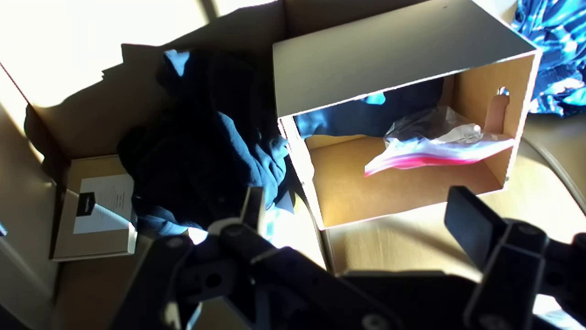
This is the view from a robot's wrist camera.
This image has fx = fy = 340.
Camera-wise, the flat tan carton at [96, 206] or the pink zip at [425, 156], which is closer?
the pink zip
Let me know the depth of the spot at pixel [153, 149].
~25.3in
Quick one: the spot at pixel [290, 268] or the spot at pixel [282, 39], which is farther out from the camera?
the spot at pixel [282, 39]
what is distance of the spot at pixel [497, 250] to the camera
~4.0in
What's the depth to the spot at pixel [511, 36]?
~20.3in
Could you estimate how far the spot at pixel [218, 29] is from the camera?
~25.8in
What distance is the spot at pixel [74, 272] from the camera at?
~28.6in
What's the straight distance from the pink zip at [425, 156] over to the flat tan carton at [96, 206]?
~27.6in
